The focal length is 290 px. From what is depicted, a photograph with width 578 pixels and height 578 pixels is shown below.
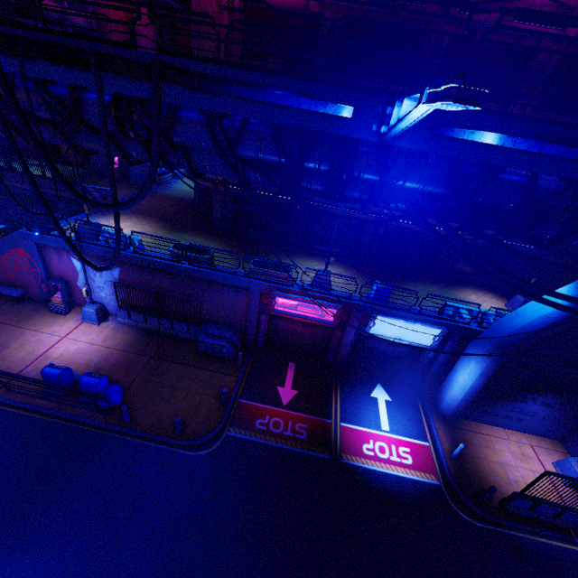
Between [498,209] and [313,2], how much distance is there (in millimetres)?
13833

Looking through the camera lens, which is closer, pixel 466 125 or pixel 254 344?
pixel 466 125

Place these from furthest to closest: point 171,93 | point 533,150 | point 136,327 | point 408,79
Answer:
point 136,327, point 408,79, point 171,93, point 533,150

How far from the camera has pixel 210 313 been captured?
1662 cm

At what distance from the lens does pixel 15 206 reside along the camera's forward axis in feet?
72.5

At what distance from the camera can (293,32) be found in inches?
180

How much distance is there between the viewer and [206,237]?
19109 mm

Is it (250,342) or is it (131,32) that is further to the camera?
(250,342)

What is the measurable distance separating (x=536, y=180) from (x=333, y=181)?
4.11m

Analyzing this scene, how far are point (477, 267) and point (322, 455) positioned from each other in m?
9.96

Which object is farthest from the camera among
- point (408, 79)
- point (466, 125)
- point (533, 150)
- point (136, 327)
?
point (136, 327)

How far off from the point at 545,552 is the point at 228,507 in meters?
12.1

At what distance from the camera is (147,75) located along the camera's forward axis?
3057 millimetres

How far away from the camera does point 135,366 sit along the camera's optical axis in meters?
14.9

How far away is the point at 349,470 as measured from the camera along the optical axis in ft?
40.5

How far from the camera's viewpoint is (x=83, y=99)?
20.9 feet

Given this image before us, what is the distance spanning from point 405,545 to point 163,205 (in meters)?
24.5

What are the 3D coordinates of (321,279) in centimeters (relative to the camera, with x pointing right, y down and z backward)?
(168, -50, -1513)

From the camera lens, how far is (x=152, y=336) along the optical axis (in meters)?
16.8

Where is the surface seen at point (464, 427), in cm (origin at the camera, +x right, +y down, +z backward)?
(903, 712, -1485)

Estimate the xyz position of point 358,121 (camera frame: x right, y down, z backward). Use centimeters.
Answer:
(117, -284, -490)

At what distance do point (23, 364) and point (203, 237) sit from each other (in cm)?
1119

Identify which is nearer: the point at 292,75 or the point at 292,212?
the point at 292,75
